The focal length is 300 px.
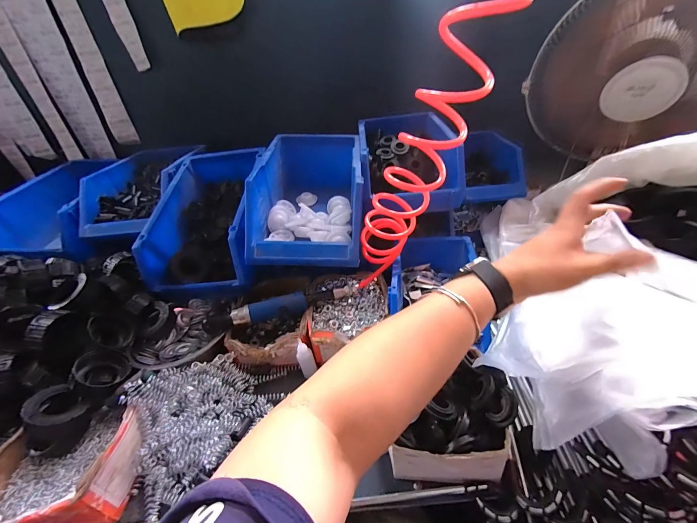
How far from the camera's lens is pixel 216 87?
0.85 meters

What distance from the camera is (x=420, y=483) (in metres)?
0.35

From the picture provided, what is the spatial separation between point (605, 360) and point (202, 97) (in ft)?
3.42

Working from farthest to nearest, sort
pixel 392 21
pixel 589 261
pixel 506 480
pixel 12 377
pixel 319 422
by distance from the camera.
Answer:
pixel 392 21 → pixel 12 377 → pixel 506 480 → pixel 589 261 → pixel 319 422

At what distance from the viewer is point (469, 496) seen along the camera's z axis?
1.078 feet

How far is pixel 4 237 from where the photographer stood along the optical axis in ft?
2.37

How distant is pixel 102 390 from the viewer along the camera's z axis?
0.41 metres

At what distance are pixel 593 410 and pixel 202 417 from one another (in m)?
0.46

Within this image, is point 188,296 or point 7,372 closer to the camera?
point 7,372

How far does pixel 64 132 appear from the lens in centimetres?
85.6

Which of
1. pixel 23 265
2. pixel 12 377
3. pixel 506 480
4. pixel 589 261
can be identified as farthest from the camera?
pixel 23 265

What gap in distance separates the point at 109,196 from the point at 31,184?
0.737ft

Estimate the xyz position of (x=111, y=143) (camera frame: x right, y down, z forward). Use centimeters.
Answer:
(-70.8, -35.2, 88.0)

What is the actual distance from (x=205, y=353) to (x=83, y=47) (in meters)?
0.90

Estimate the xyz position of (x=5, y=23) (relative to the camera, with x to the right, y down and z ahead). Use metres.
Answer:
(-0.887, -0.616, 0.764)

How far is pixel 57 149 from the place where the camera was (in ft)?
3.02

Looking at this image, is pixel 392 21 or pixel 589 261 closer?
pixel 589 261

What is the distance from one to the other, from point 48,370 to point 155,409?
0.17m

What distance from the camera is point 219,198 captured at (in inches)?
27.06

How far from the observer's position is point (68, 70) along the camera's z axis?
2.622 ft

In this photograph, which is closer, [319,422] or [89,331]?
[319,422]

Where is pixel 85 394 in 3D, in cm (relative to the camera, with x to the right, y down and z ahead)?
(-35.3, 17.8, 39.7)

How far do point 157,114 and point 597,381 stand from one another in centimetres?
109.4
